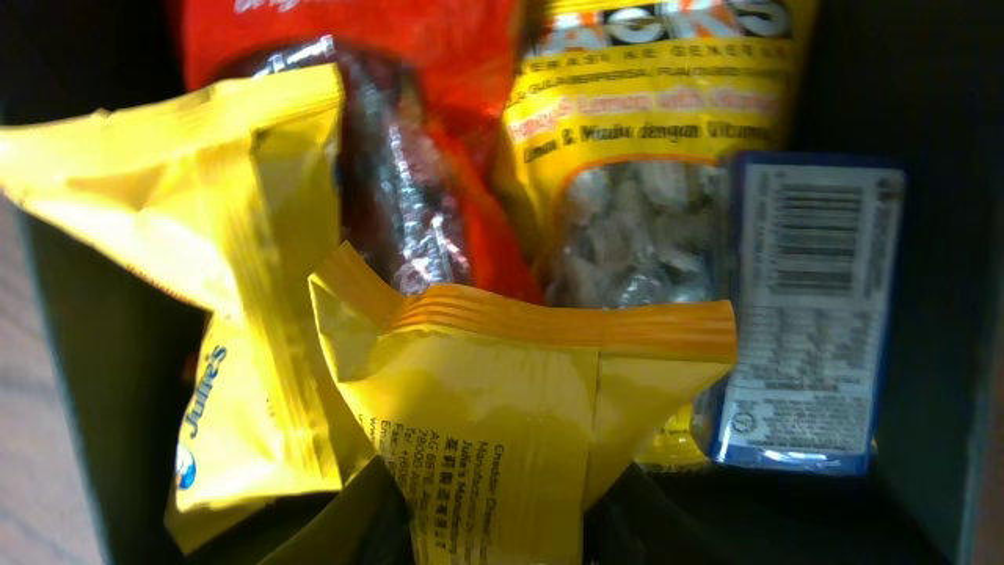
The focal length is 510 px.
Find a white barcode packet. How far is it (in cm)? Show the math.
Pixel: (818, 203)
Edge pixels: (797, 469), (818, 156)
Apparent size = sqrt((818 - 797)**2 + (469 - 156)**2) = 314 px
Physical size ~ 7.4 cm
Distance = focal length * physical size / apparent size = 510 * 7.4 / 314 = 12.0 cm
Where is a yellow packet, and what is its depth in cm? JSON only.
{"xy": [510, 394], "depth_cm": 6.9}
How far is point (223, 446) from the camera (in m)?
0.12
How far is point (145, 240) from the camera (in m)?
0.10
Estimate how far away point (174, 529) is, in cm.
12.8
